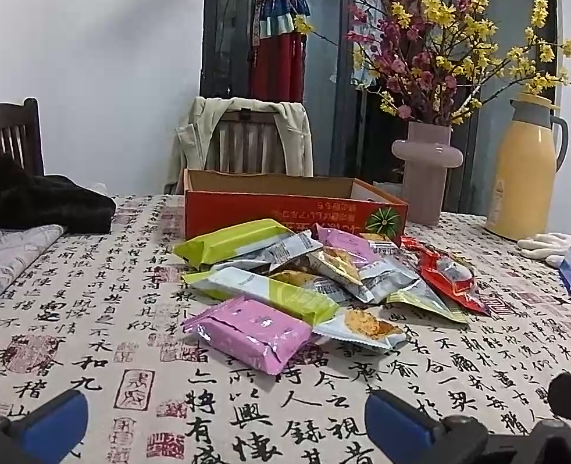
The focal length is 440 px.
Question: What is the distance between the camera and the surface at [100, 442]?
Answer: About 20.9 cm

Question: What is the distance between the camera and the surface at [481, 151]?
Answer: About 254.3 cm

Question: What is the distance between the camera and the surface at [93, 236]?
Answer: About 56.6 cm

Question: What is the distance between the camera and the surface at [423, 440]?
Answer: About 10.0 cm

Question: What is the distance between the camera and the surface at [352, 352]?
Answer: About 34.4 cm

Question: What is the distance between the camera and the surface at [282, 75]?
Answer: About 164.7 cm

